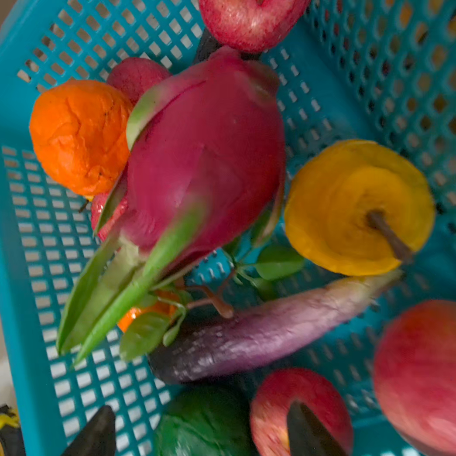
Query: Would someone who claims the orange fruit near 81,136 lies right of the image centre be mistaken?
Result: yes
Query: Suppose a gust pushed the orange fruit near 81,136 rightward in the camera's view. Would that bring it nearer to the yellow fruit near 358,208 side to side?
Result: yes
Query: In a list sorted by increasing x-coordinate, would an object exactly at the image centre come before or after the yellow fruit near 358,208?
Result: before
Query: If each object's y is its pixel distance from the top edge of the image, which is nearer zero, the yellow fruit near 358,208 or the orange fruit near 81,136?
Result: the orange fruit
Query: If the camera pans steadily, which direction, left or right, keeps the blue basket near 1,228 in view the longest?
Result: left
